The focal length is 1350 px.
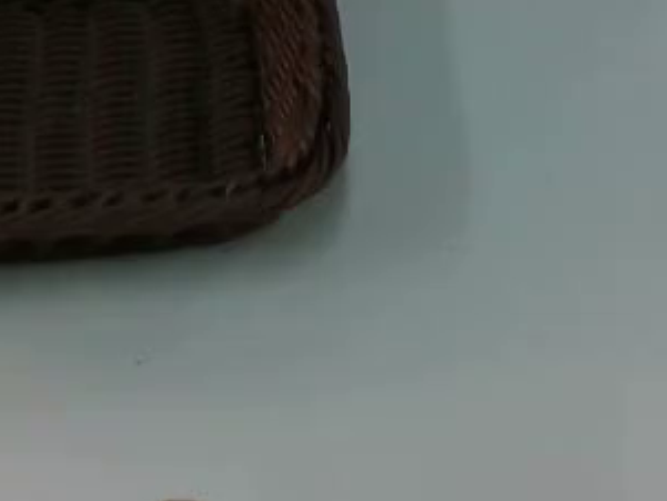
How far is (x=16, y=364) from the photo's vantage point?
477 mm

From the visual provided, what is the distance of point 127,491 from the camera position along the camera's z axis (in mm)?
443

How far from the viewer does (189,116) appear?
53.2 cm

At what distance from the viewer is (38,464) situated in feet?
1.479

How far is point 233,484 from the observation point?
44.3 centimetres

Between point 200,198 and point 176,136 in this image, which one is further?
point 176,136

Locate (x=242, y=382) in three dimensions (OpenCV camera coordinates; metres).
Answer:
(-0.032, 0.046, 0.468)

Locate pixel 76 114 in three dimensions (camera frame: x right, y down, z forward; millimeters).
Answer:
(-103, -55, 535)

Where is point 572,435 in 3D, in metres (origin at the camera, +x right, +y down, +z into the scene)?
(0.078, 0.061, 0.450)

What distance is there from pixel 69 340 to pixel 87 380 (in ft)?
0.063

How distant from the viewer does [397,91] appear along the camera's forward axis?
0.554 meters

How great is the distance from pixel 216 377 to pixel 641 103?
207mm

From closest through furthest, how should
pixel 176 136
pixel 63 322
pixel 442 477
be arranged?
pixel 442 477 < pixel 63 322 < pixel 176 136

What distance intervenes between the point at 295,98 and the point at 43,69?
0.123 metres

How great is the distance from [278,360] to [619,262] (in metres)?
0.129

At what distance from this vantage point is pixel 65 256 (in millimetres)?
493

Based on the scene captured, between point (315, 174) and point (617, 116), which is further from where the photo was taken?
point (617, 116)

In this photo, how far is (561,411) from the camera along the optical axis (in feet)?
1.495

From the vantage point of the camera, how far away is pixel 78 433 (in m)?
0.458

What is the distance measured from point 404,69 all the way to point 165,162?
0.370ft

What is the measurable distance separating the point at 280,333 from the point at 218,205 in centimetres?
6.0

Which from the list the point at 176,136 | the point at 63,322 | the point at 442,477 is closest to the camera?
the point at 442,477

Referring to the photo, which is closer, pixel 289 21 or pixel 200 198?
pixel 200 198
